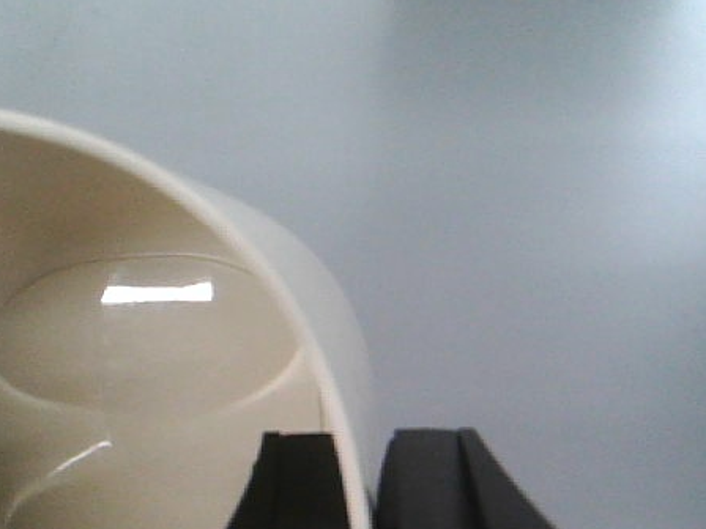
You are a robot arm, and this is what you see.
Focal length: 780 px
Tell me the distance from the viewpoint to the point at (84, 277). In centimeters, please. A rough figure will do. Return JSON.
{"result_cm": 17}
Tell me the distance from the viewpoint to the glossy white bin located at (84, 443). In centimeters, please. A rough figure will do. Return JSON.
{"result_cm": 17}
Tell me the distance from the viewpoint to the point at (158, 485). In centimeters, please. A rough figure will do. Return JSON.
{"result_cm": 17}
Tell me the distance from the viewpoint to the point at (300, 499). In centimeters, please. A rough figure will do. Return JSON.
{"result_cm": 10}
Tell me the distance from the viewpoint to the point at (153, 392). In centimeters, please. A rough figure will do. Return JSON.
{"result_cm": 18}
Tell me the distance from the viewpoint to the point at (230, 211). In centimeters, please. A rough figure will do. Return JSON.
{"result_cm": 15}
